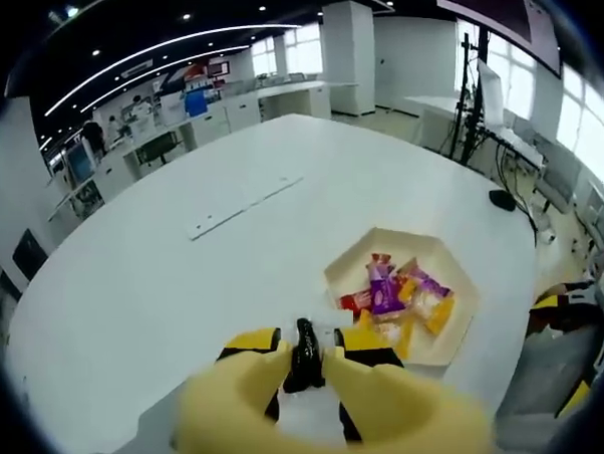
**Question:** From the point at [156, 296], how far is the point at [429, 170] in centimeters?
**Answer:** The distance is about 70 cm.

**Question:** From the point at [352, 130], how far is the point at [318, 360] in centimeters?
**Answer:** The distance is about 82 cm.

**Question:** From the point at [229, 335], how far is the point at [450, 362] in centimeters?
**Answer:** The distance is about 29 cm.

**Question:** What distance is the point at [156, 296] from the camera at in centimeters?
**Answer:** 29 cm from the camera.

